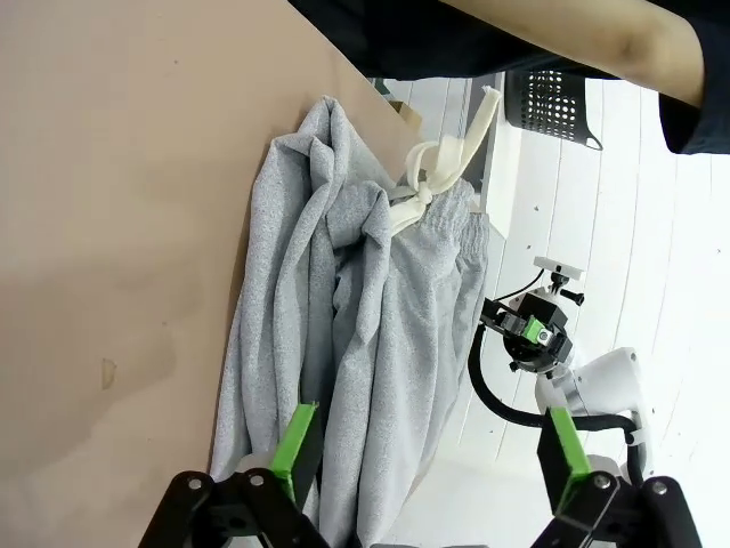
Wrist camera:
Say the depth of the spot at pixel (234, 387). Measure in millimetres. Reply in plain English.
Answer: Maybe 202 mm.
Checking: how far is the spot at pixel (543, 329) from the spot at pixel (220, 83), in millimetres? Reply in plain English.
Answer: Straight line: 434 mm.
Seen from the camera, which is farther off, the spot at pixel (322, 172) or the spot at pixel (220, 83)? Reply in plain English.
Answer: It's the spot at pixel (322, 172).
Straight-line distance, the spot at pixel (57, 18) to the spot at pixel (436, 489), in millimetres? Reply in plain English.
Answer: Around 2060 mm.
How far into the scene is the spot at pixel (57, 18), counting from the camera, in millimetres? Reply in plain English.
Answer: Roughly 85 mm.
